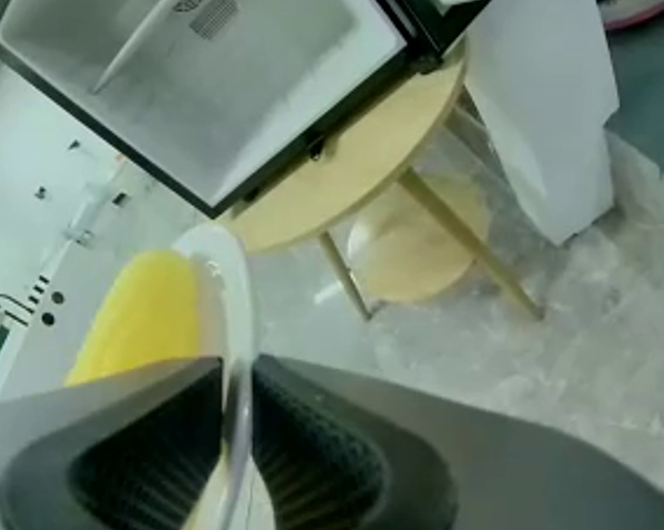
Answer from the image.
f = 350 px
the spot at x=36, y=227 depth value:
156.6 inches
more distant of the spot at x=270, y=190 / the spot at x=22, y=328:
the spot at x=22, y=328
farther from lens, the spot at x=64, y=141 or the spot at x=150, y=402:
the spot at x=64, y=141
the spot at x=157, y=115 z-depth:
20.2 inches
estimated 3D distance, the spot at x=22, y=328 to the spot at x=157, y=115:
94.2 inches
distance from the spot at x=150, y=402 to the spot at x=270, y=190:
19.8 inches
